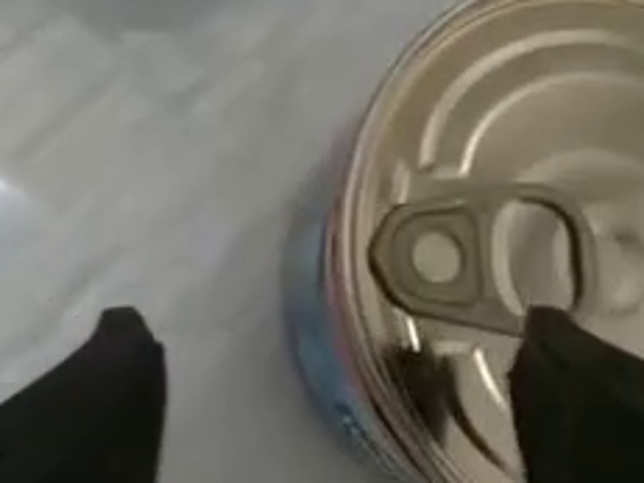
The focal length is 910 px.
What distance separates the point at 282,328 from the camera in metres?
0.159

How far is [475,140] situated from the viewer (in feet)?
0.396

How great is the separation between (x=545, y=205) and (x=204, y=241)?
0.204 ft

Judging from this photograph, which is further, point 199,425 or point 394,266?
point 199,425

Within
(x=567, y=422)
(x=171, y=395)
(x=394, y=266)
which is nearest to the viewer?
(x=567, y=422)

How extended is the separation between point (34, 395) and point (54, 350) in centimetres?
6.9

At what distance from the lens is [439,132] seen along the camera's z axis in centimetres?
11.9

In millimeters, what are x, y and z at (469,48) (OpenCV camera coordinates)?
(19, -26, 121)

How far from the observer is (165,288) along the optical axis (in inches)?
6.07

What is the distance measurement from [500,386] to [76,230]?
7.6cm

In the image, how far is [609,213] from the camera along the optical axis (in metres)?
0.126

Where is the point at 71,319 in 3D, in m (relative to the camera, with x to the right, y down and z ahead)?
(-0.042, 0.013, 0.148)

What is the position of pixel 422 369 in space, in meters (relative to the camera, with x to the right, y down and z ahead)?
(0.012, 0.016, 0.114)

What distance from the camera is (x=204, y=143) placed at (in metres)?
0.161

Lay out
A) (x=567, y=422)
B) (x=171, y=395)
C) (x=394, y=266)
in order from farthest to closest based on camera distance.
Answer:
(x=171, y=395), (x=394, y=266), (x=567, y=422)

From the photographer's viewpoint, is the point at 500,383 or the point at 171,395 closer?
the point at 500,383

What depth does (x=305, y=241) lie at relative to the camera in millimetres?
164

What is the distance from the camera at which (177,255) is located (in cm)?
15.6

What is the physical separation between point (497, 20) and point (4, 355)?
9.2 cm

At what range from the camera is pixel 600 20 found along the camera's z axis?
0.126 metres

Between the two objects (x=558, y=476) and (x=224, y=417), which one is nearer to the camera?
(x=558, y=476)

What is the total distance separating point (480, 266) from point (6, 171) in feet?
0.268

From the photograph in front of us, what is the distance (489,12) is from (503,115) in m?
0.014
